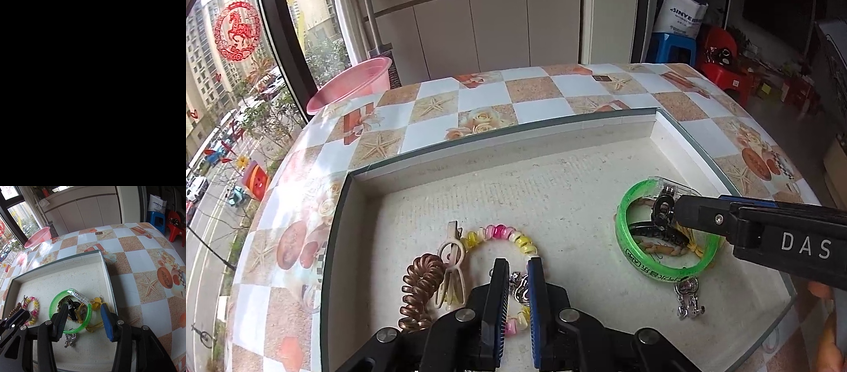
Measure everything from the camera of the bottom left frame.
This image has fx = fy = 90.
Input: Find the depth of the checkered seashell cloth at <143, 254>. A rough figure will do.
Output: 0.19 metres
Input: Need depth of the silver pendant at <70, 338> from the camera. A rough figure will do.
Output: 0.11 metres
Input: Estimate the true distance between the checkered seashell cloth at <143, 254> and the silver pendant at <70, 338>. A rough figure will do.
Output: 0.23 metres
Input: How much distance separates the camera from pixel <93, 331>? A rough figure will do.
Output: 0.12 metres
Input: Say how far pixel <128, 236> is from pixel <84, 286>. A rough figure will do.
Output: 0.21 metres
Input: How far is pixel <63, 216> from where the picture was taken? A rough figure will do.
Output: 1.03 metres
Input: Which of these is closer to the viewer: pixel <45, 303> or pixel <128, 236>?
Output: Pixel <45, 303>
